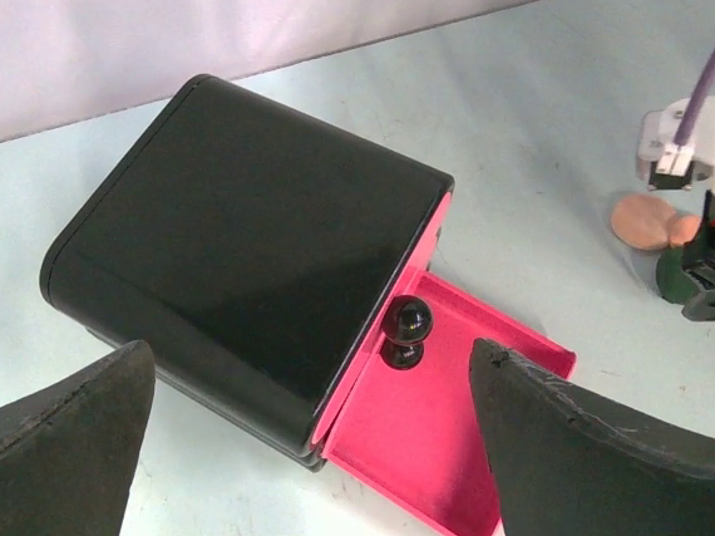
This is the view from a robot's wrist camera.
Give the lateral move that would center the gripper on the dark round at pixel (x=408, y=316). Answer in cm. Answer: 6 cm to the right
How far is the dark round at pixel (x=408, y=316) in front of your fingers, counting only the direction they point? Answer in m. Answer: Around 0.11 m
